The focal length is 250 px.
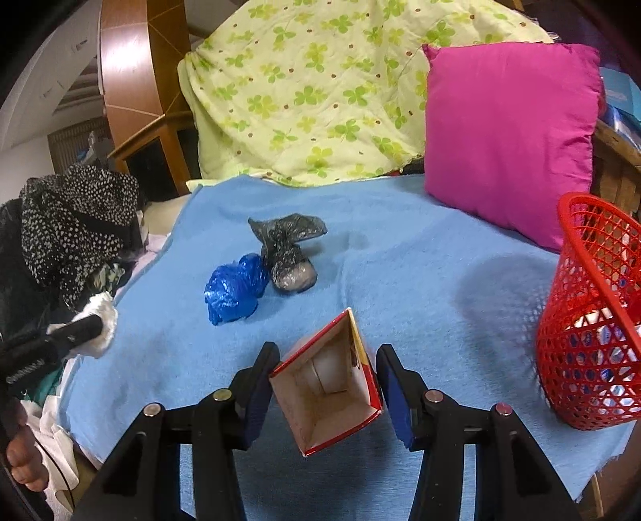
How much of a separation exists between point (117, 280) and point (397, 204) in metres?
0.701

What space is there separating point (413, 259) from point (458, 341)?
13.9 centimetres

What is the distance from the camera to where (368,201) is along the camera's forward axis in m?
0.504

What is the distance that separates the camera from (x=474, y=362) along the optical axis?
172 mm

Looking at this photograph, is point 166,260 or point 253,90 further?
point 253,90

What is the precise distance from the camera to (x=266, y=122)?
0.847m

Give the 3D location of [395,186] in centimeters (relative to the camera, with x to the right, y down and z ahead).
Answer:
(19.6, -19.9, 61.0)

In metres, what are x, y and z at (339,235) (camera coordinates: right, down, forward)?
(0.031, -0.040, 0.398)

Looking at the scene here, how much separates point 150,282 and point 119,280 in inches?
6.13

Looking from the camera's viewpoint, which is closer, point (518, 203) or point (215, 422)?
point (215, 422)

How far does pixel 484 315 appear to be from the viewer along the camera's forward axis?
212mm

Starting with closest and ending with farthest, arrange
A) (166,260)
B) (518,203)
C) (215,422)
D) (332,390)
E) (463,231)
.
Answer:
(215,422)
(332,390)
(518,203)
(463,231)
(166,260)

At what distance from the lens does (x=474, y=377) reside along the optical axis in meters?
0.160

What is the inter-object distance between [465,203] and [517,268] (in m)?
0.168

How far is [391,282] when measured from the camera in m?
0.283

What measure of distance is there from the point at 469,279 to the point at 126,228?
0.887 meters

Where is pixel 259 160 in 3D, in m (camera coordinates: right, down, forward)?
(-0.230, -0.381, 0.864)

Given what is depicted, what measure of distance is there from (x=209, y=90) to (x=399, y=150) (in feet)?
2.698

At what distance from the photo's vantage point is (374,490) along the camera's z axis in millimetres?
106

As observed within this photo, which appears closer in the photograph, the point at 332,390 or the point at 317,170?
the point at 332,390

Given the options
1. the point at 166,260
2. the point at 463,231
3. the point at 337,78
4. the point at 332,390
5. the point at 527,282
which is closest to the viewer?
the point at 332,390

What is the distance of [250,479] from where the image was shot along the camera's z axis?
0.126m

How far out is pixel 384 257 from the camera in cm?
32.2
